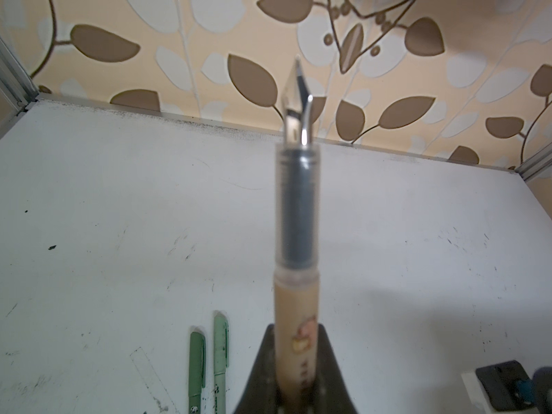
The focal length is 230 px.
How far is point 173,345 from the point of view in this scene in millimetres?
282

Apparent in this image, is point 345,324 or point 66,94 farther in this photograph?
point 66,94

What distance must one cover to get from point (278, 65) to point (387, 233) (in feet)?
1.155

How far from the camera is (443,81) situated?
0.431m

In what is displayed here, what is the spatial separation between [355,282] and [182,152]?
0.371m

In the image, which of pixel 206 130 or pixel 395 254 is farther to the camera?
pixel 206 130

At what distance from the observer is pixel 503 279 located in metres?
0.385

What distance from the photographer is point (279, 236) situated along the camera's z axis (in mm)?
60

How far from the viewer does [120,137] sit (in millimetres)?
444

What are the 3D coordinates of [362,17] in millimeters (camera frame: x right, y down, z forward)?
(142, -286, 362)

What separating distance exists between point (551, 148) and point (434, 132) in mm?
321

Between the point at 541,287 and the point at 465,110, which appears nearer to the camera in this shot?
the point at 541,287

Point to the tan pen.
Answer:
[296,215]

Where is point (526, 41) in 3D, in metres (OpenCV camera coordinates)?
(0.444, -0.274, 0.370)

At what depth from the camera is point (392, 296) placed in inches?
13.54

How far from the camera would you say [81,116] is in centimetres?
45.8

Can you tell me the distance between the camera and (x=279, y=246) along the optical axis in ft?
0.200

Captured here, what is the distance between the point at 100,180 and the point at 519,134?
0.887 metres
